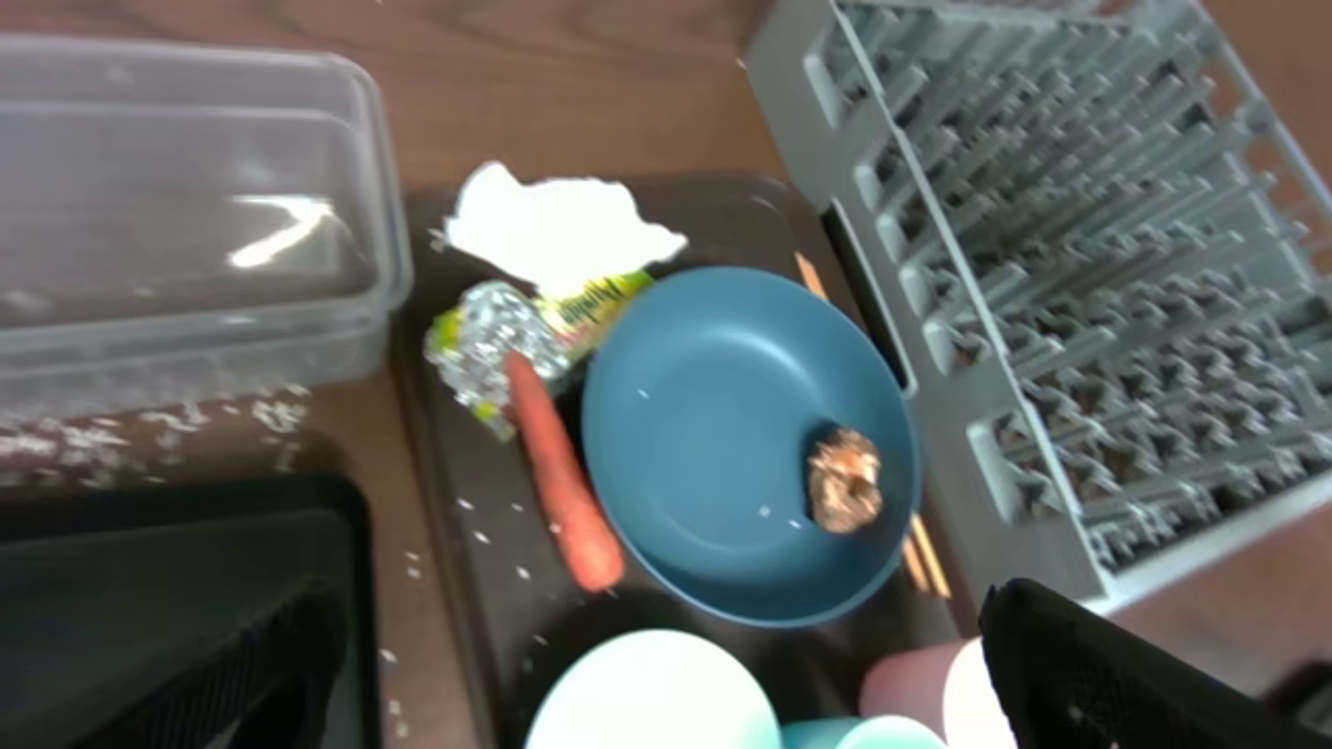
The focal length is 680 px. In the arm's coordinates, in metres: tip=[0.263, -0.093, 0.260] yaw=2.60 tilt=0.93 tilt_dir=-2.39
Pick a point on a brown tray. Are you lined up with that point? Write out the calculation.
Brown tray: at (529, 623)
Where the gripper would land if it went straight down: (472, 659)
Error right in the image ≈ 0.026 m
Error up in the image ≈ 0.018 m
Image right, in the arm's axes = (cos(yaw), sin(yaw)) = (cos(2.60), sin(2.60)) = (-0.857, 0.516)
Image up, in the arm's axes = (-sin(yaw), cos(yaw)) = (-0.516, -0.857)
Move = error right × image right + error up × image up = 0.026 × (-0.857, 0.516) + 0.018 × (-0.516, -0.857) = (-0.032, -0.002) m
Target = tip + move = (0.263, -0.093) + (-0.032, -0.002) = (0.231, -0.095) m
Length of the move = √((-0.032)² + (-0.002)²) = 0.032 m
Lined up (within 0.02 m)? 0.032 ≥ 0.02, so no
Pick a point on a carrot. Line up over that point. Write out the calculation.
Carrot: at (590, 544)
Where the gripper would land if it went straight down: (472, 659)
Error right in the image ≈ 0.046 m
Error up in the image ≈ 0.053 m
Image right, in the arm's axes = (cos(yaw), sin(yaw)) = (cos(2.60), sin(2.60)) = (-0.857, 0.516)
Image up, in the arm's axes = (-sin(yaw), cos(yaw)) = (-0.516, -0.857)
Move = error right × image right + error up × image up = 0.046 × (-0.857, 0.516) + 0.053 × (-0.516, -0.857) = (-0.067, -0.022) m
Target = tip + move = (0.263, -0.093) + (-0.067, -0.022) = (0.196, -0.115) m
Length of the move = √((-0.067)² + (-0.022)²) = 0.071 m
Already lined up (within 0.02 m)? 0.071 ≥ 0.02, so no
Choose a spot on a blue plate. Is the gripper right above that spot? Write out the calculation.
Blue plate: at (737, 365)
Where the gripper would land if it went straight down: (472, 659)
Error right in the image ≈ 0.141 m
Error up in the image ≈ 0.177 m
Image right, in the arm's axes = (cos(yaw), sin(yaw)) = (cos(2.60), sin(2.60)) = (-0.857, 0.516)
Image up, in the arm's axes = (-sin(yaw), cos(yaw)) = (-0.516, -0.857)
Move = error right × image right + error up × image up = 0.141 × (-0.857, 0.516) + 0.177 × (-0.516, -0.857) = (-0.212, -0.079) m
Target = tip + move = (0.263, -0.093) + (-0.212, -0.079) = (0.051, -0.172) m
Length of the move = √((-0.212)² + (-0.079)²) = 0.226 m
Lined up (within 0.02 m)? 0.226 ≥ 0.02, so no
